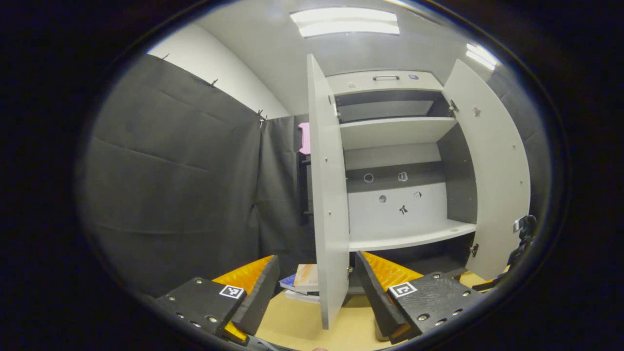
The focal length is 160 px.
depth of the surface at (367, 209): 72.5 centimeters
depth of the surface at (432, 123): 45.4 centimeters
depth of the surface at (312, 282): 57.3 centimeters
